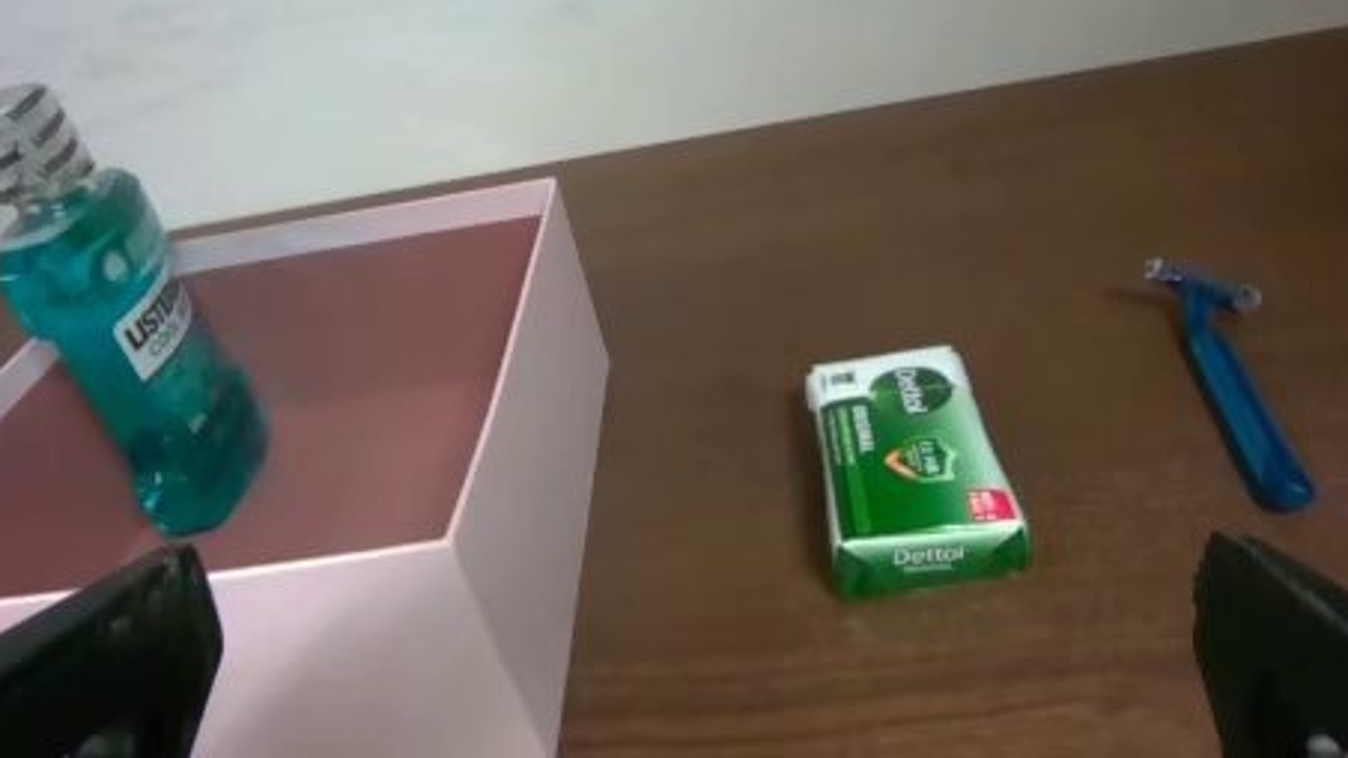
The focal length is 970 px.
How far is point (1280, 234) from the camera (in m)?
0.421
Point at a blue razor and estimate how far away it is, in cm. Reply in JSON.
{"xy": [1268, 464], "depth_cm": 30.0}
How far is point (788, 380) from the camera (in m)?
0.396
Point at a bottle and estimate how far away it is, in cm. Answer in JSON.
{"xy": [87, 279], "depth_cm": 32.8}
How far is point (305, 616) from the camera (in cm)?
22.8
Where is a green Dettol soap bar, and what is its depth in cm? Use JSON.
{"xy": [923, 508], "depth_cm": 28.9}
